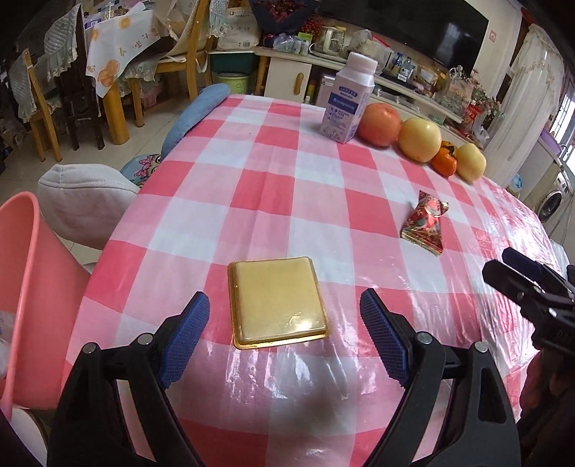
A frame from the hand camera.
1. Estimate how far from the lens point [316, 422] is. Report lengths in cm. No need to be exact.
10 cm
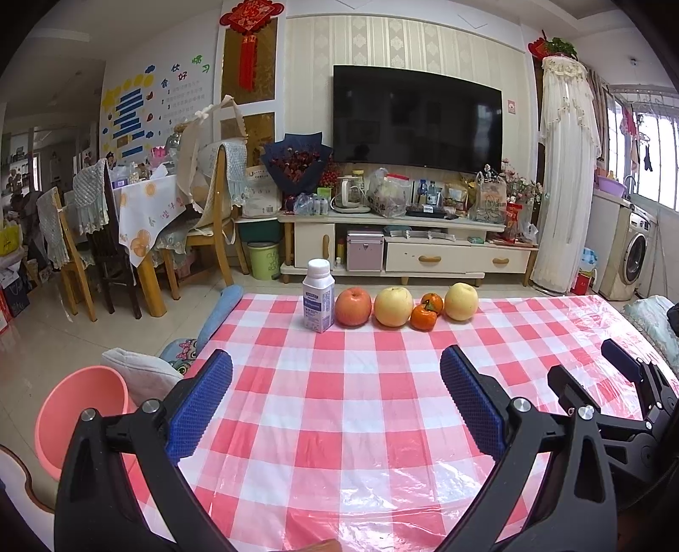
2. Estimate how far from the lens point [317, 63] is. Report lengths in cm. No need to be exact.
134 cm
